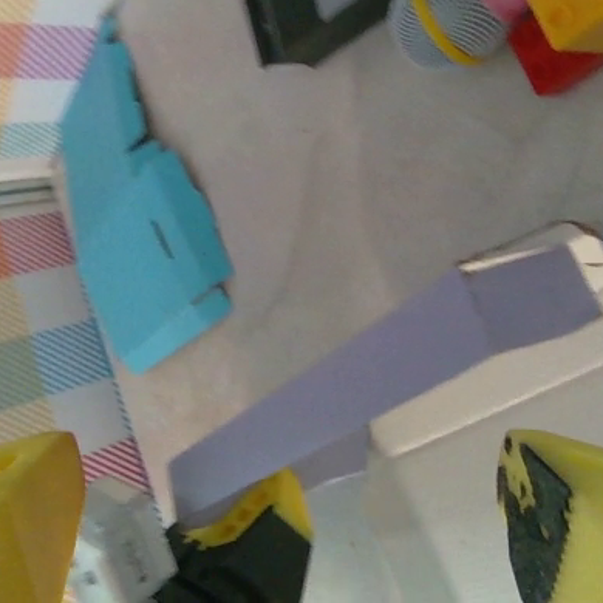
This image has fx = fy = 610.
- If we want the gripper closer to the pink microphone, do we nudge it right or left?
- right
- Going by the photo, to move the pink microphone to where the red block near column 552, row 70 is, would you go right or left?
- right
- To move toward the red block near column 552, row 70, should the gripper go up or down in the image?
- up
